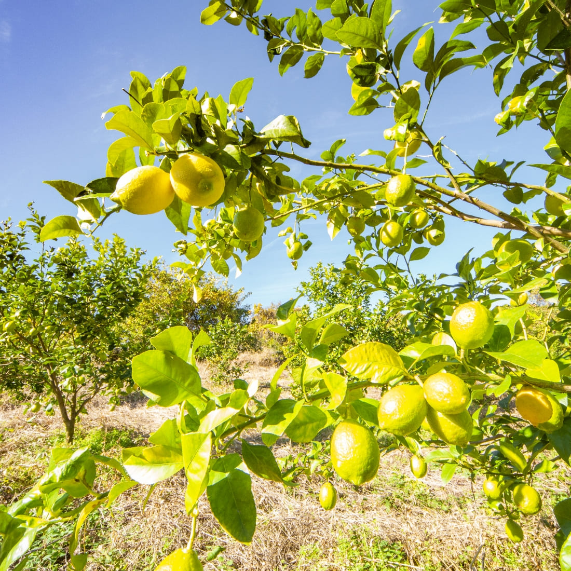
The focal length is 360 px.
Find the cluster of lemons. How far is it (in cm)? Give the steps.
Position in the image: (184, 186)
Endpoints: (120, 177), (261, 212)
Span in pixels = √((261 - 120)² + (212 - 177)²) = 145 px
Physical span ≈ 18.8 cm
Distance from the camera = focal length × physical span / span in pixels = 360 × 18.8 / 145 = 46.7 cm
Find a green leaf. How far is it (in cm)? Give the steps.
Position in the image: (232, 497)
Endpoints: (223, 456), (243, 542)
Span in pixels = √((243 - 223)² + (542 - 456)²) = 88 px
Physical span ≈ 10.1 cm
Distance from the camera = focal length × physical span / span in pixels = 360 × 10.1 / 88 = 41.3 cm
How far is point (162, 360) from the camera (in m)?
0.454
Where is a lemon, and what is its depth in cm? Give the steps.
Position in the image: (354, 452)
Endpoints: (345, 420), (363, 483)
Span in pixels = √((363 - 345)² + (483 - 420)²) = 66 px
Physical span ≈ 7.9 cm
Distance from the camera = focal length × physical span / span in pixels = 360 × 7.9 / 66 = 43.1 cm
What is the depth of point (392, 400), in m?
0.438
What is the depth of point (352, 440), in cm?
44.3
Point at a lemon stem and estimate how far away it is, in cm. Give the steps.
Position in the image: (193, 530)
Endpoints: (189, 550), (196, 507)
Span in pixels = √((196 - 189)² + (550 - 507)²) = 44 px
Physical span ≈ 5.0 cm
Distance from the camera = focal length × physical span / span in pixels = 360 × 5.0 / 44 = 40.9 cm
